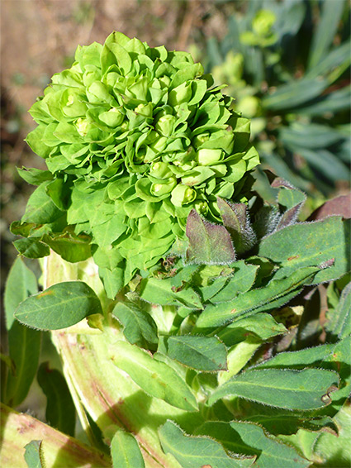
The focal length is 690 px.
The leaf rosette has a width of 3 inches.
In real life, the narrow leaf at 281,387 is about 2 inches long.
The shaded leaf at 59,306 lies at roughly 10 inches from the camera.
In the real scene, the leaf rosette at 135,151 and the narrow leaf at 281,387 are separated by 4 inches, point to point.
